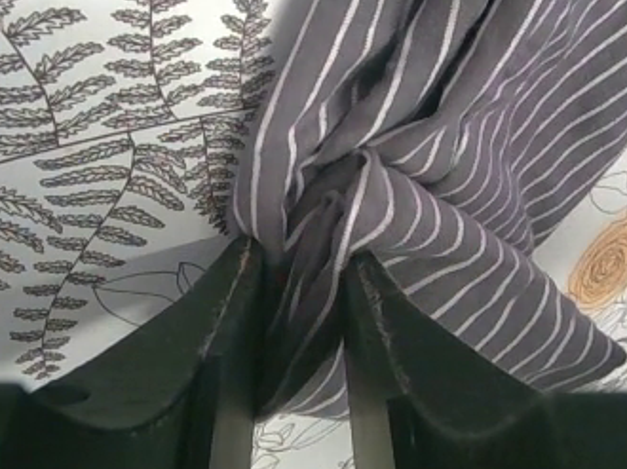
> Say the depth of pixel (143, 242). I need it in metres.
0.141 metres
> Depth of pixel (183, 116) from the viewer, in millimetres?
130 millimetres
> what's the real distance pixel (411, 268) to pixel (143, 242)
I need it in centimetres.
5.1 centimetres
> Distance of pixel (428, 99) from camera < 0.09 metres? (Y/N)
N
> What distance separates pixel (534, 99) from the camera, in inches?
6.3 inches
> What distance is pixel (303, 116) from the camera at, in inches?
5.2 inches
